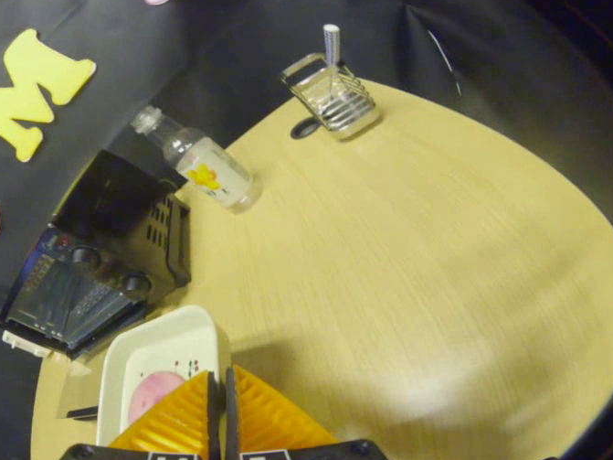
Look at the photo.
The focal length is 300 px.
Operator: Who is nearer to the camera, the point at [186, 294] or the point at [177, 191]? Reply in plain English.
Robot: The point at [186, 294], it seems.
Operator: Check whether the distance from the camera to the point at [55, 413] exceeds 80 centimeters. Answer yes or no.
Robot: no
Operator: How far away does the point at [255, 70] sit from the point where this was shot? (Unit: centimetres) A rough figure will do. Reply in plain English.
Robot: 58 centimeters.
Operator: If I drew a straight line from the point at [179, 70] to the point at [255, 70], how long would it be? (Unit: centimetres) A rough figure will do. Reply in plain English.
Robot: 17 centimeters
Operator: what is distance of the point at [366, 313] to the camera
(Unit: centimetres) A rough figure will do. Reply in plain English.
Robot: About 21 centimeters from the camera.
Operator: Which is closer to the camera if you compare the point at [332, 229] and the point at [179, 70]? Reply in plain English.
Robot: It's the point at [332, 229].
